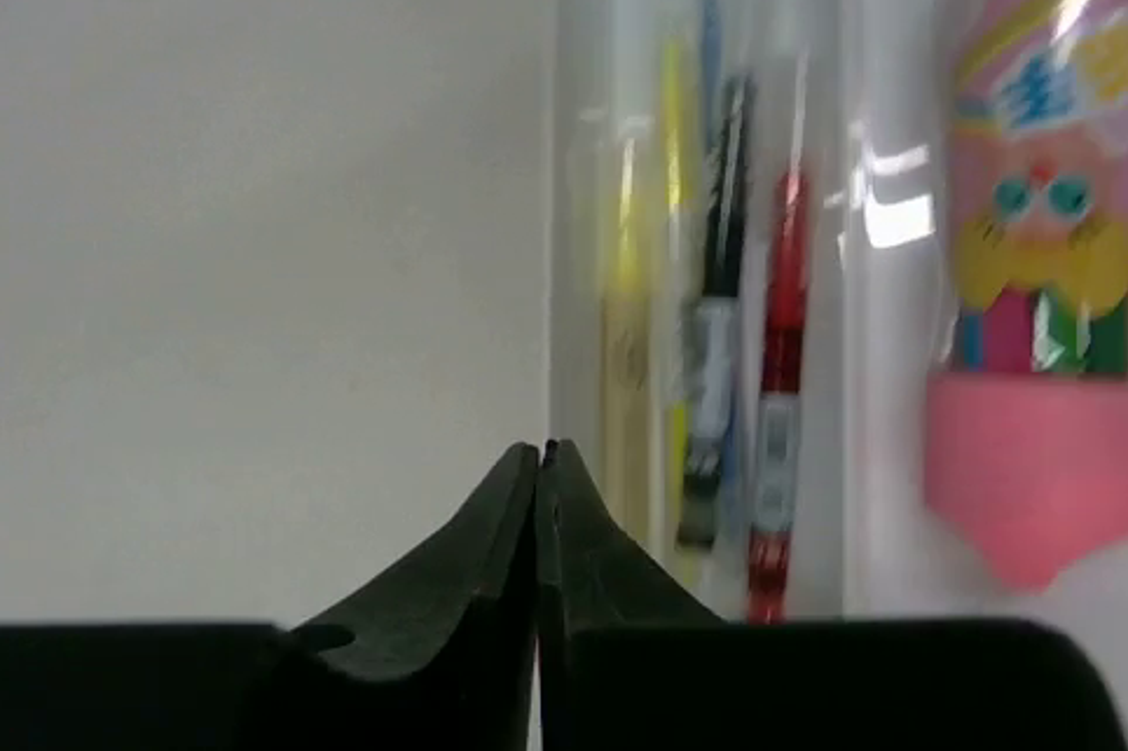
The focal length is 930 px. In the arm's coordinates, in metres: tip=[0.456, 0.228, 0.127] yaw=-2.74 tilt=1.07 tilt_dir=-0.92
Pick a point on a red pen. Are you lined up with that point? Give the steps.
Red pen: at (775, 464)
Where the gripper would land if it went straight down: (700, 464)
Offset right in the image ≈ 0.018 m
Offset up in the image ≈ 0.000 m
Image right, in the arm's axes = (cos(yaw), sin(yaw)) = (cos(-2.74), sin(-2.74)) = (-0.920, -0.391)
Image up, in the arm's axes = (-sin(yaw), cos(yaw)) = (0.391, -0.920)
Move = offset right · image right + offset up · image up = 0.018 · (-0.920, -0.391) + 0.000 · (0.391, -0.920) = (-0.017, -0.007) m
Goal = tip + move = (0.456, 0.228) + (-0.017, -0.007) = (0.439, 0.221) m
Distance to move = √((-0.017)² + (-0.007)²) = 0.018 m
Lined up (within 0.02 m)? 0.018 < 0.02, so yes
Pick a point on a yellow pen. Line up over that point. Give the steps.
Yellow pen: at (626, 228)
Where the gripper would land if it went straight down: (700, 464)
Offset right in the image ≈ -0.019 m
Offset up in the image ≈ 0.062 m
Image right, in the arm's axes = (cos(yaw), sin(yaw)) = (cos(-2.74), sin(-2.74)) = (-0.920, -0.391)
Image up, in the arm's axes = (-sin(yaw), cos(yaw)) = (0.391, -0.920)
Move = offset right · image right + offset up · image up = -0.019 · (-0.920, -0.391) + 0.062 · (0.391, -0.920) = (0.042, -0.050) m
Goal = tip + move = (0.456, 0.228) + (0.042, -0.050) = (0.498, 0.178) m
Distance to move = √(0.042² + (-0.050)²) = 0.065 m
Lined up before moving (within 0.02 m)? 0.065 ≥ 0.02, so no
